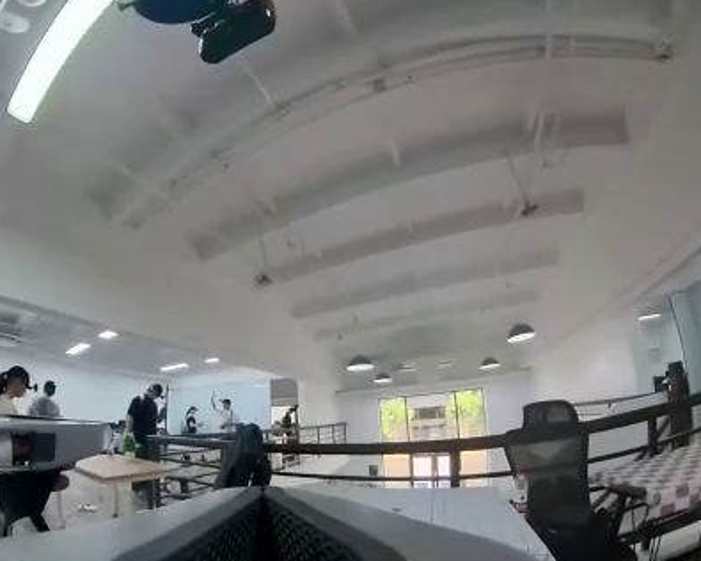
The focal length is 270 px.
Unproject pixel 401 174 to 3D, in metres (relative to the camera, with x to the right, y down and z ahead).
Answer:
(0.557, -1.101, 2.940)

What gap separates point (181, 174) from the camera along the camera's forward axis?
212.3cm

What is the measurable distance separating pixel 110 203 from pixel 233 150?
5.073 feet

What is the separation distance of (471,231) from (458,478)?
11.112 feet

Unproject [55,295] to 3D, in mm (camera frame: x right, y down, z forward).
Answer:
(-2586, -56, 1508)

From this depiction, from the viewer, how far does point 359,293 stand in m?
5.202

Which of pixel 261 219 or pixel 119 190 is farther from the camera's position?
pixel 261 219

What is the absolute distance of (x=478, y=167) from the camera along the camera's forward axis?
308.6 cm

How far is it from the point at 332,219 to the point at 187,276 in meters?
2.053

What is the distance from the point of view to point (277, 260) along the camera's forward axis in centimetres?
407.1

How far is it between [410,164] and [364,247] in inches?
58.34

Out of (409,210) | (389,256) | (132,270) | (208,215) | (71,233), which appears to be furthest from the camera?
(389,256)

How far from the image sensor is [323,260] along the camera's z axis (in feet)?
13.855

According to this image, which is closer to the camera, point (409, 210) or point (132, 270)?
point (132, 270)

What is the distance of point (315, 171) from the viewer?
2.830 m

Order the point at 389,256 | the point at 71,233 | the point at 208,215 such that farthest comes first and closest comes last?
the point at 389,256
the point at 208,215
the point at 71,233

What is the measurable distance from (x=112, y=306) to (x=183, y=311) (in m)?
0.985

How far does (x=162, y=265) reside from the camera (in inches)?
110.96

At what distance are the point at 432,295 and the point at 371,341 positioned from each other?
6.029 feet

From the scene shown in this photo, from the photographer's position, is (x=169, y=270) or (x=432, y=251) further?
(x=432, y=251)

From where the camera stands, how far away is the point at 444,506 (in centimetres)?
95.4

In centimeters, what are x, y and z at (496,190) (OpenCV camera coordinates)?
(183.9, -115.9, 345.9)

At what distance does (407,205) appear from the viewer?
3551 millimetres
